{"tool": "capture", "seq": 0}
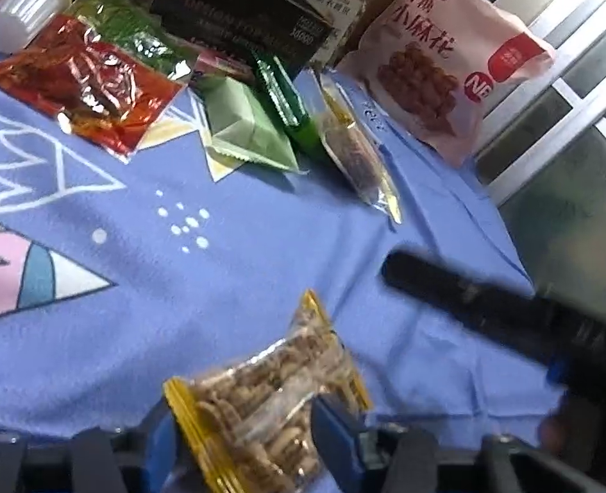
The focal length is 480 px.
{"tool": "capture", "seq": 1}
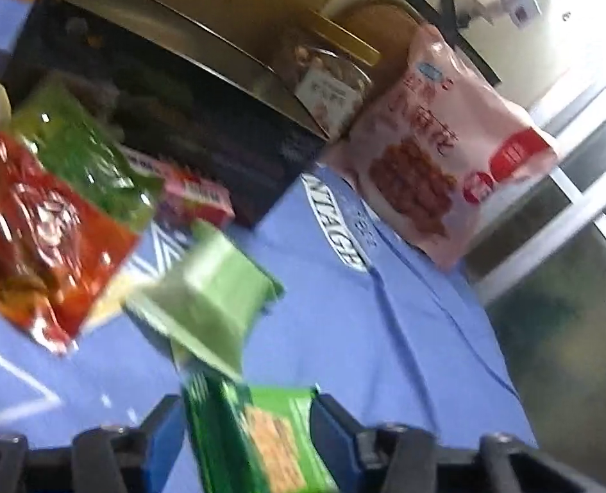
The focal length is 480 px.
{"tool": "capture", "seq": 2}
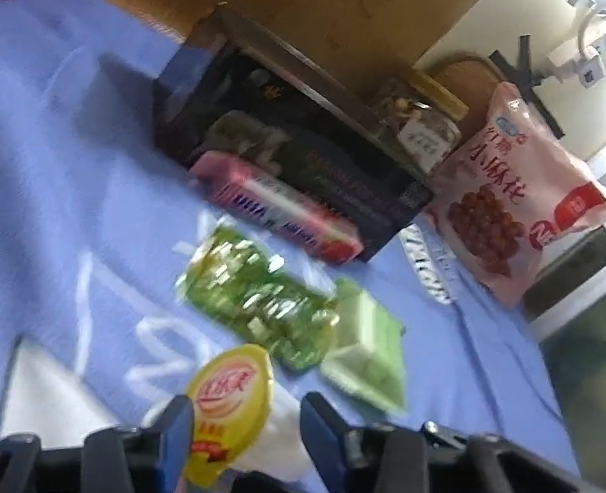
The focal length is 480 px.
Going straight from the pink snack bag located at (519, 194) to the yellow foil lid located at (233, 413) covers 54.6cm.
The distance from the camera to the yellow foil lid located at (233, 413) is 13.4cm.
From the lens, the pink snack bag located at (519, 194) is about 57.3cm away.
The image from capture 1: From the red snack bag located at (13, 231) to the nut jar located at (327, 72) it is 35.7cm.
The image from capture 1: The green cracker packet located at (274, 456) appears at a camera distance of 16.3cm.
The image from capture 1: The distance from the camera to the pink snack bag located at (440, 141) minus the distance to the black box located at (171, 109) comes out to 28.7cm.
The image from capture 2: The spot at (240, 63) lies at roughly 25.3cm from the camera.
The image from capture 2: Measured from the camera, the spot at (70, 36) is 28.8cm away.
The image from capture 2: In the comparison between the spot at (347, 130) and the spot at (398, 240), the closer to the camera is the spot at (347, 130).
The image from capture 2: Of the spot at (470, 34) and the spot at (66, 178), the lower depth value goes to the spot at (66, 178).
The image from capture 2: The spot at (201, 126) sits 27.2cm from the camera.
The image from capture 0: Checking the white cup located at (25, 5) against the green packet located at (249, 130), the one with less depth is the white cup.
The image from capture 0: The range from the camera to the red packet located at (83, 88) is 21.3cm.
